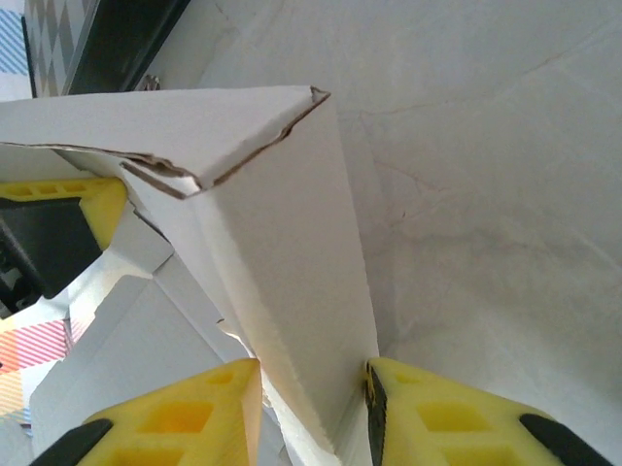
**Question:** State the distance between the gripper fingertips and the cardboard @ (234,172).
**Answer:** My estimate: 5.9 centimetres.

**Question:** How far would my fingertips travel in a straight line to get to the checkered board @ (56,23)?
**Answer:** The fingertips are 35.7 centimetres from the checkered board @ (56,23).

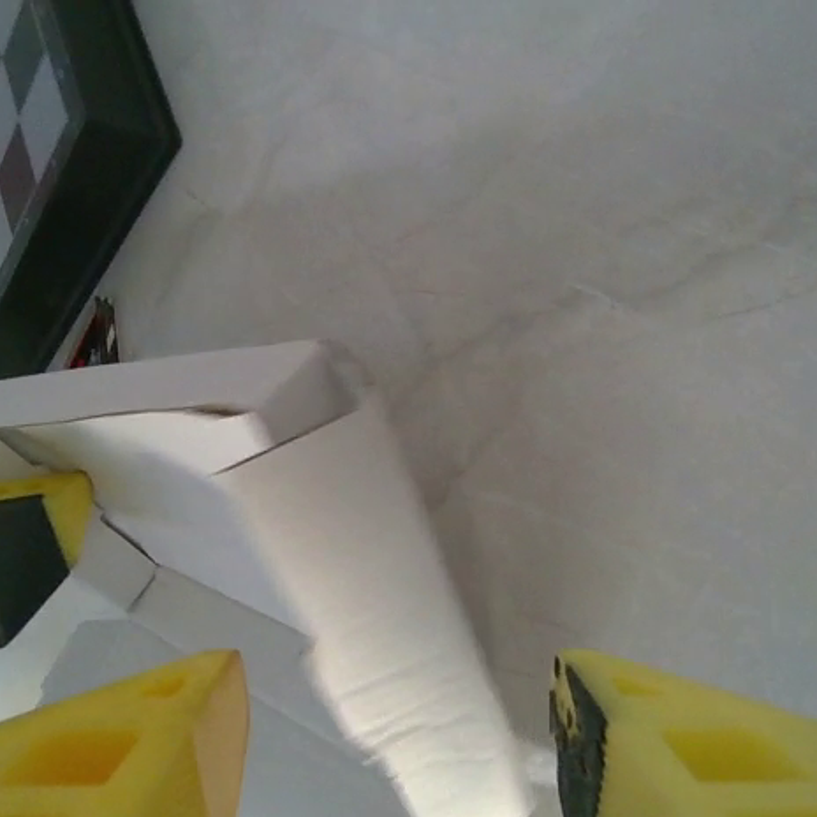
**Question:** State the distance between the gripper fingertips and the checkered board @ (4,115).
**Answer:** My estimate: 36.7 centimetres.

